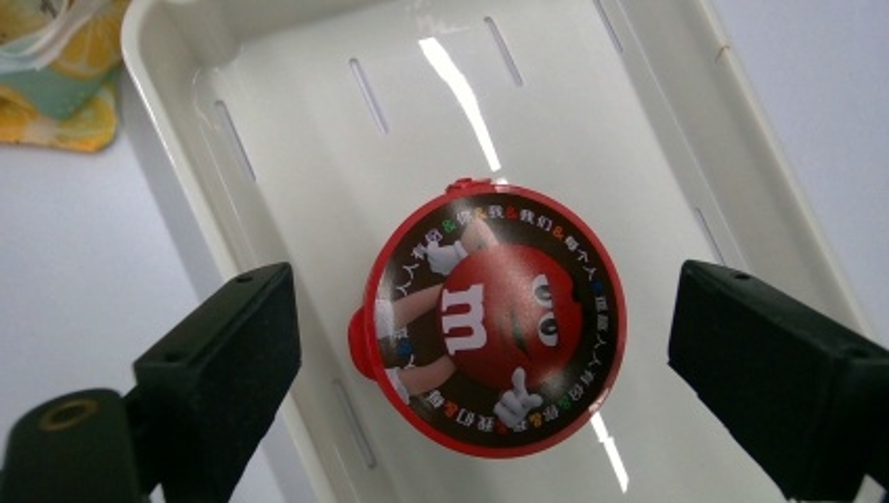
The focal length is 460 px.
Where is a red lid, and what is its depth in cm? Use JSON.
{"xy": [489, 323], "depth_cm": 10.3}
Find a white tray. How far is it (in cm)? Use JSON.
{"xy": [319, 128], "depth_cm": 18.0}
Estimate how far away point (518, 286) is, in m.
0.11
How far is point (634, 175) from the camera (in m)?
0.20
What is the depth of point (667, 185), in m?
0.21
